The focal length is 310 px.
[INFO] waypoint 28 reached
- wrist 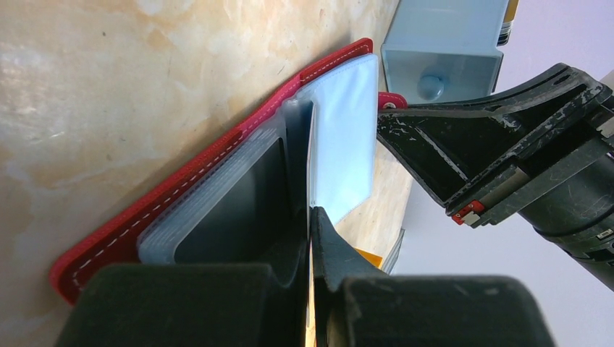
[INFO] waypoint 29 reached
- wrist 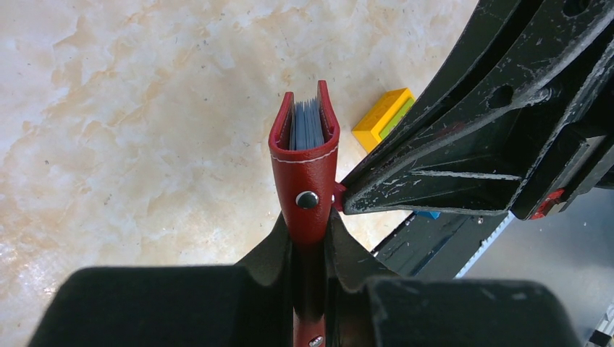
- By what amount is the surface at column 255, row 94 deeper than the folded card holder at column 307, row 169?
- 7.3 inches.
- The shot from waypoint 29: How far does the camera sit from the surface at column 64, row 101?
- 8.4 inches.
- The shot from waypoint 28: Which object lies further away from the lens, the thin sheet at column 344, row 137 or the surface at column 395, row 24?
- The surface at column 395, row 24.
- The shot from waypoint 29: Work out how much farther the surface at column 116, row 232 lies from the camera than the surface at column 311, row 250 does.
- 5.2 inches.
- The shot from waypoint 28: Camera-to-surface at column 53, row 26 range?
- 2.0 inches.
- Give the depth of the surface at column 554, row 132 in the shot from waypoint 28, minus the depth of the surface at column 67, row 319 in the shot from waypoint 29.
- 5.0 inches.
